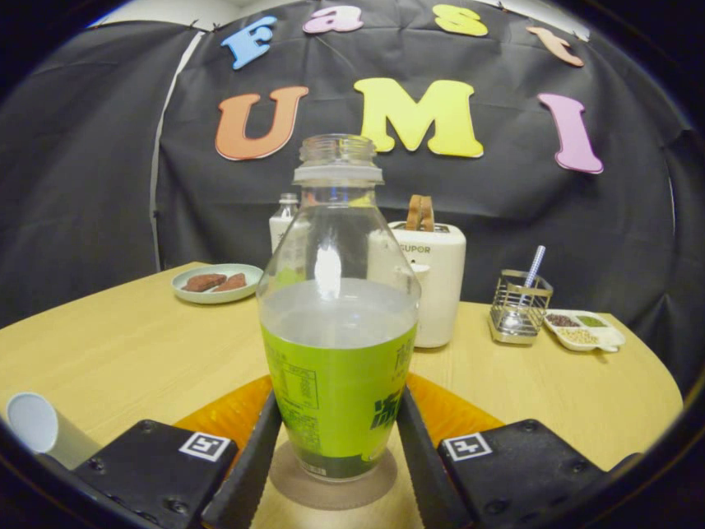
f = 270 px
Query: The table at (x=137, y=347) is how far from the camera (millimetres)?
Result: around 270 millimetres
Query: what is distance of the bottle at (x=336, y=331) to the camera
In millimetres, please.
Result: around 83 millimetres
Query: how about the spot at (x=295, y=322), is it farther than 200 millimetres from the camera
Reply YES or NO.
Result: NO
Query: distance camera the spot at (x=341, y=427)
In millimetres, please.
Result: around 92 millimetres
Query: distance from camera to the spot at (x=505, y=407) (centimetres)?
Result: around 20.3 centimetres
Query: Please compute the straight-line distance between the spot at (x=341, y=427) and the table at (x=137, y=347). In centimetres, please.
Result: around 36.1 centimetres
